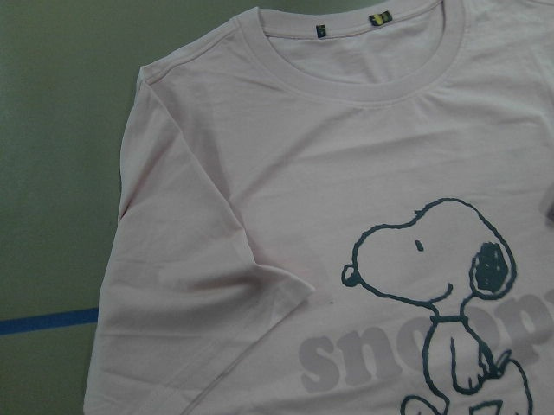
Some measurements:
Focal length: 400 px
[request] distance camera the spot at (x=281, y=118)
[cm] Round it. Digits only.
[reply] 32
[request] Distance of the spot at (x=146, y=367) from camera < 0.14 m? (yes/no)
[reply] no
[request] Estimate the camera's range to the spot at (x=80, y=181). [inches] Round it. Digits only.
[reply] 12
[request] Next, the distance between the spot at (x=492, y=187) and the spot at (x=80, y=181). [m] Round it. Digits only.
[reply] 0.32
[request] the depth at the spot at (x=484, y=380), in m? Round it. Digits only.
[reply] 0.27
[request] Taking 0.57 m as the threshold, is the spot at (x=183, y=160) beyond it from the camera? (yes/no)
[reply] no
